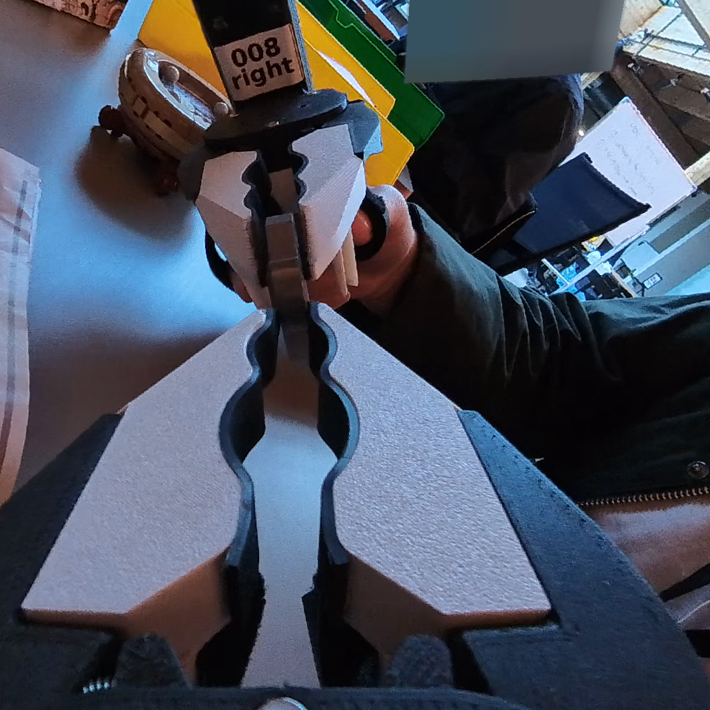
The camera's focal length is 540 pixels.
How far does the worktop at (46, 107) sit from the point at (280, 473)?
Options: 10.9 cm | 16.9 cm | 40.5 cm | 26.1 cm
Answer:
26.1 cm
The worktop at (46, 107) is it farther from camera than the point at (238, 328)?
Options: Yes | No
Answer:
Yes
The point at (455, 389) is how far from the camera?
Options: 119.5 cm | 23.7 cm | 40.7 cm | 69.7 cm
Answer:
40.7 cm
